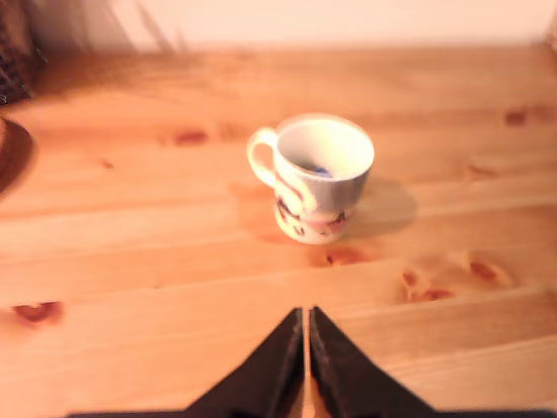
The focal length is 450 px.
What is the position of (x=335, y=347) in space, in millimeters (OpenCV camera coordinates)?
(13, 31, 99)

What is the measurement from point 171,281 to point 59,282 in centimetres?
8.4

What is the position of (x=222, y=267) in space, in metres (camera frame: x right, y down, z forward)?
(-0.047, 0.048, 0.378)

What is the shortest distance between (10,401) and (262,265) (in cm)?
19.7

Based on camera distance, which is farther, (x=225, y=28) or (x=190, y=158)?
(x=225, y=28)

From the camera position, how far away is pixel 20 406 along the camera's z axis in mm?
286

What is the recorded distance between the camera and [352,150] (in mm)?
394

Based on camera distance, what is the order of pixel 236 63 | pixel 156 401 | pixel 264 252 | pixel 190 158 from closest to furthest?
pixel 156 401 < pixel 264 252 < pixel 190 158 < pixel 236 63

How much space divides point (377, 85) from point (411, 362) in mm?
410

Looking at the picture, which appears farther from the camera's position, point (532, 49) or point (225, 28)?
point (532, 49)

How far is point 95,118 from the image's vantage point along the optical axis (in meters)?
0.520

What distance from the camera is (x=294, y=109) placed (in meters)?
0.563

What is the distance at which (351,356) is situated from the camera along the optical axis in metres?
0.095

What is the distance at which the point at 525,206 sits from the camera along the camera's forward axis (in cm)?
46.0

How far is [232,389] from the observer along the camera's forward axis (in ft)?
0.273

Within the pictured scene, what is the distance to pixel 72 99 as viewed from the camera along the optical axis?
544 mm

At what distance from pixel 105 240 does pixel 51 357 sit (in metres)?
0.109
